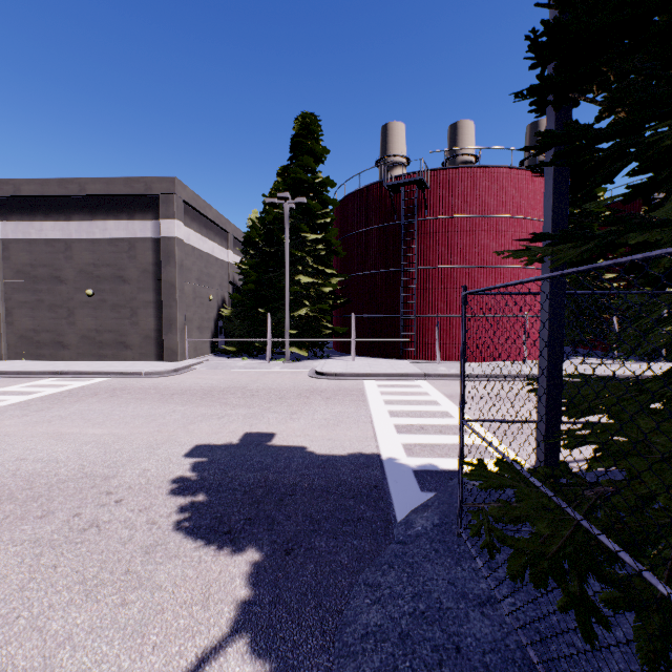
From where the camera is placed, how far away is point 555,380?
12.1ft

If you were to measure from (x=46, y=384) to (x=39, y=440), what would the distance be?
28.5 ft

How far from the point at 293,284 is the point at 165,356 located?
9405 millimetres

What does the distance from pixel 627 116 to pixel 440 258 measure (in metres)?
20.7

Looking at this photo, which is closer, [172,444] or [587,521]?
[587,521]

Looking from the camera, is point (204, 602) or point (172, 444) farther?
point (172, 444)

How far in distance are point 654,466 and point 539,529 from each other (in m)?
1.10

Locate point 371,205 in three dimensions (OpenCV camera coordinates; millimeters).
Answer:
(2478, -9210, 23672)

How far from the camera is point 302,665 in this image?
2.80 meters

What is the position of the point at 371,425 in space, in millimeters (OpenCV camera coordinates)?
(948, 2419, 9055)

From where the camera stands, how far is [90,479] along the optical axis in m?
6.04

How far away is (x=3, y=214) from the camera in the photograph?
20.5 meters

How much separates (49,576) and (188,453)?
11.4 feet

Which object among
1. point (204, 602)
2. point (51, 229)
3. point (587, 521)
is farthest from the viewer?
point (51, 229)

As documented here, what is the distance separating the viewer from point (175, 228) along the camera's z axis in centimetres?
1991

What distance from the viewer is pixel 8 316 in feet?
68.2

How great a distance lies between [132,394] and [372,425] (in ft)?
31.2

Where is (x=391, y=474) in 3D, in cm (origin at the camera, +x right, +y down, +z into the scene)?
(102, 257, 624)

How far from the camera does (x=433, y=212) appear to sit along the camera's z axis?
70.3 feet

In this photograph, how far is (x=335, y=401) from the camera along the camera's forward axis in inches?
460

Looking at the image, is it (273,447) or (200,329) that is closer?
(273,447)

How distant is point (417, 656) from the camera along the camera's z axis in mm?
2779

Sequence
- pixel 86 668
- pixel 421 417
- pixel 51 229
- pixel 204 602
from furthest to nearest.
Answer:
1. pixel 51 229
2. pixel 421 417
3. pixel 204 602
4. pixel 86 668
